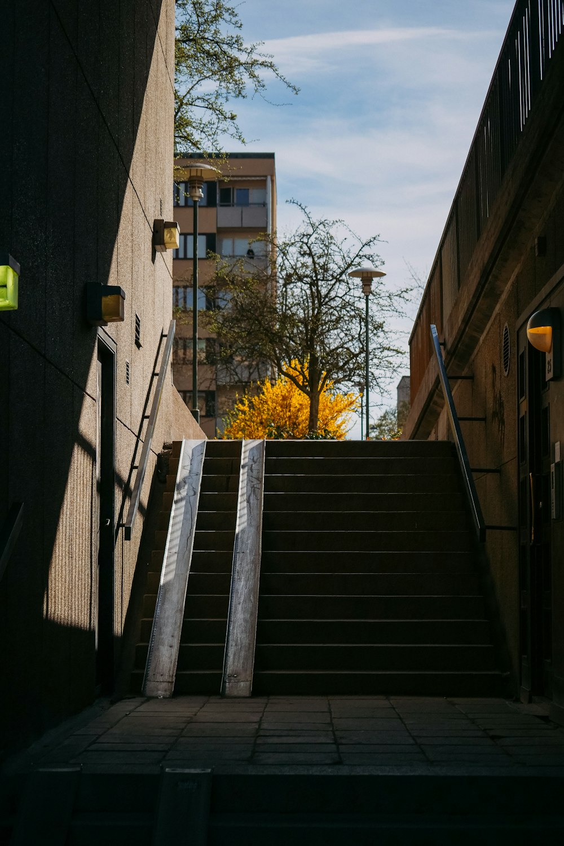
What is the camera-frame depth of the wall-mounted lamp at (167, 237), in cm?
1029.7
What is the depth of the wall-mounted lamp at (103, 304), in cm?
666.0
